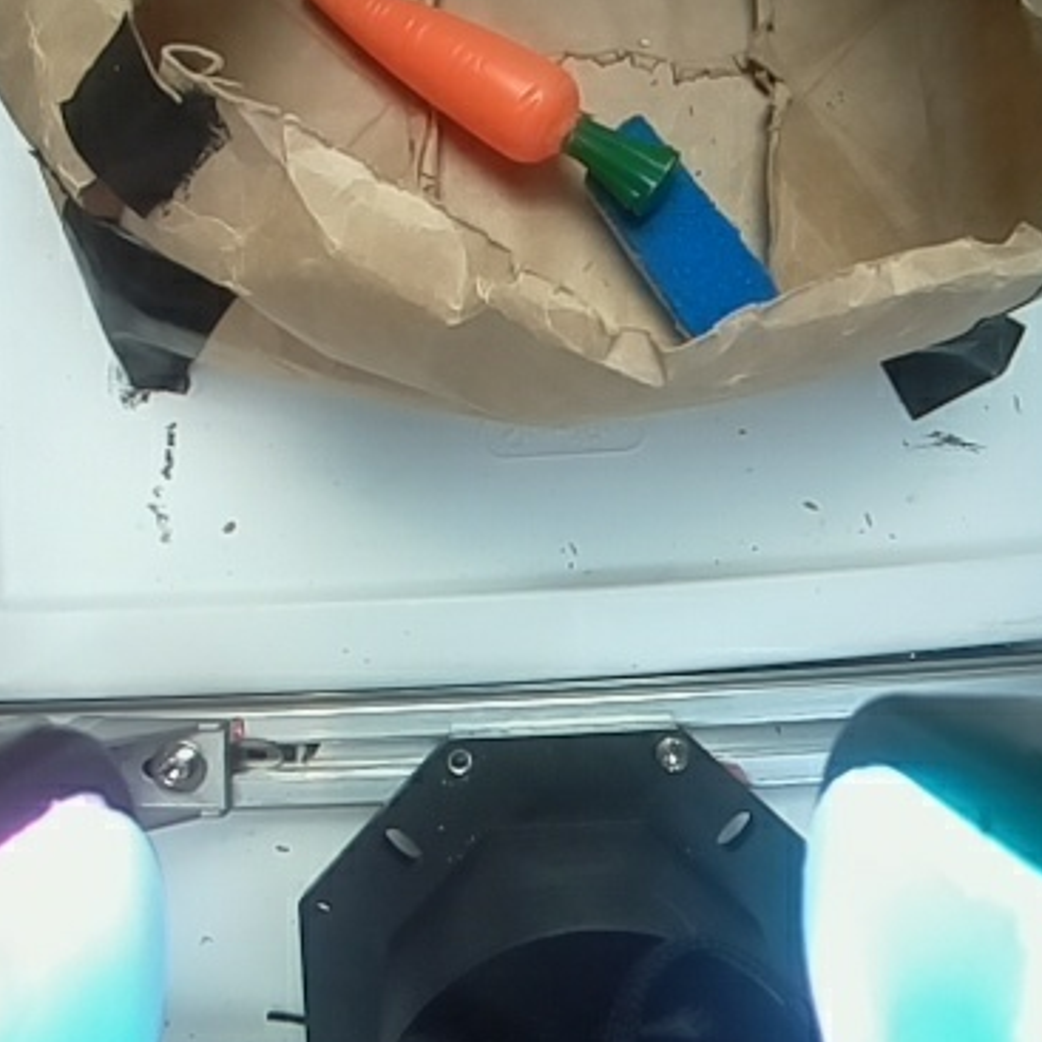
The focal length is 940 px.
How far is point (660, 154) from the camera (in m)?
0.25
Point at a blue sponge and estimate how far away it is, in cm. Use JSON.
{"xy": [682, 245], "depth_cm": 25.8}
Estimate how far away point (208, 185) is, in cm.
16.6
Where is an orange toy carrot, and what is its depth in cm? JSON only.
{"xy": [469, 72], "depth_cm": 26.0}
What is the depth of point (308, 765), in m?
0.28
